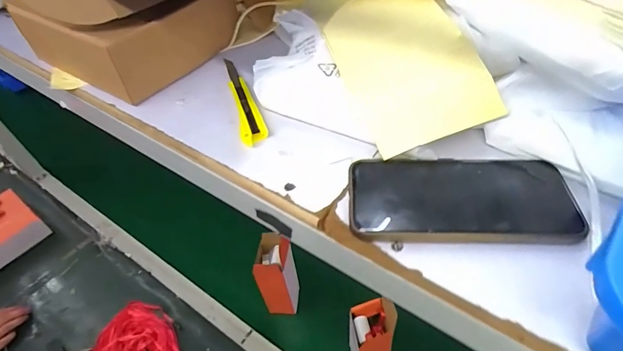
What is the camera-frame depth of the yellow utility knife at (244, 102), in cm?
40.6
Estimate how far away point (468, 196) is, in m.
0.286
